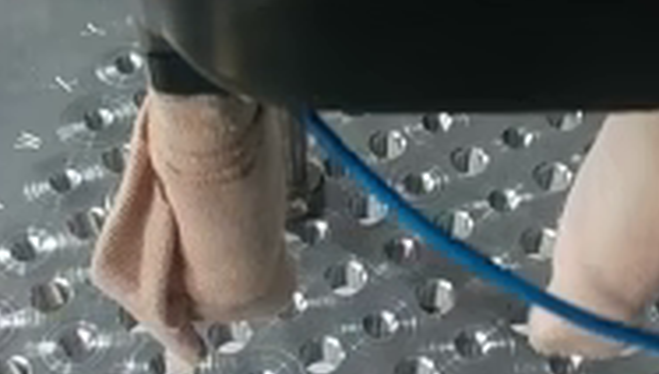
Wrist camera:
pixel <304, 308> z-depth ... 0.23 m
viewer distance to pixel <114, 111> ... 0.27 m
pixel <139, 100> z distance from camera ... 0.27 m
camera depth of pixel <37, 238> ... 0.24 m
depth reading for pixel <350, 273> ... 0.24 m
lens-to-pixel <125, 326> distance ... 0.23 m
